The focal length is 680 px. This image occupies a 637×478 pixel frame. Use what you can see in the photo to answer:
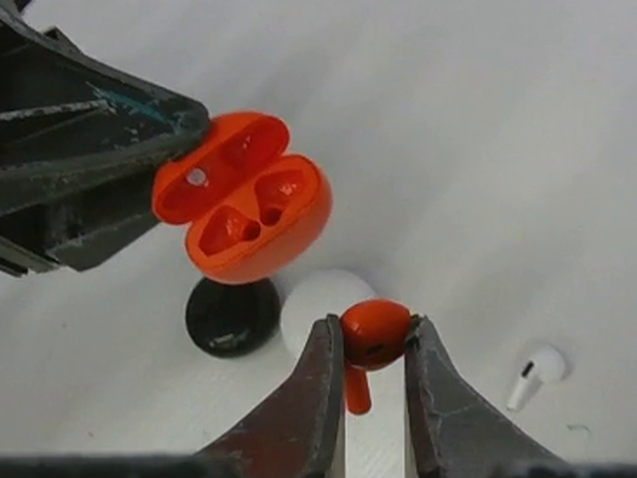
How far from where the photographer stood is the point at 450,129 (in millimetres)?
360

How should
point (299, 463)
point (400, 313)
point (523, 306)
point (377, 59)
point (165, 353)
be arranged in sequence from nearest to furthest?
1. point (299, 463)
2. point (400, 313)
3. point (523, 306)
4. point (165, 353)
5. point (377, 59)

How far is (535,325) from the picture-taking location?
30.2cm

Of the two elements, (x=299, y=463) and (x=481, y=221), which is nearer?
(x=299, y=463)

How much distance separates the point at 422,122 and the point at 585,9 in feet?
0.360

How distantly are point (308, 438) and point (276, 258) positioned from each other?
0.137 metres

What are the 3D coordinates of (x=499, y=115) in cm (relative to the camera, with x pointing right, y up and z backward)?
(9.6, 6.5, -35.3)

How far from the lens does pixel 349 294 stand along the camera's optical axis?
0.325m

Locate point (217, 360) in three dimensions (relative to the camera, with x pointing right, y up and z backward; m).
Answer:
(-0.050, -0.062, -0.352)

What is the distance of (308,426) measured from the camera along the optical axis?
8.7cm

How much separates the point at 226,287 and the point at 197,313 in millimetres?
20

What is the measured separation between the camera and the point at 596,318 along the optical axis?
0.961 feet

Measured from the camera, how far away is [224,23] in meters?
0.453

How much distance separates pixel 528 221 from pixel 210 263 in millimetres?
179

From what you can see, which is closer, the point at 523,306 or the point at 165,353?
the point at 523,306

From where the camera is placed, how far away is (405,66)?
38.7 centimetres

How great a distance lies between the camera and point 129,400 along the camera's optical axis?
0.361 m

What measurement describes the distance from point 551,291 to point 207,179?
17.5cm

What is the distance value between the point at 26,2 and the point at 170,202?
0.159 metres

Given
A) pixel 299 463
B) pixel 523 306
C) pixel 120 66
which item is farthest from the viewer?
pixel 120 66

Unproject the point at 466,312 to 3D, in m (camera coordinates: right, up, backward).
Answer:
(0.070, -0.035, -0.316)

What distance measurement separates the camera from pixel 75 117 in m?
0.215

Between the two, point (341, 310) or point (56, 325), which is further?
point (56, 325)
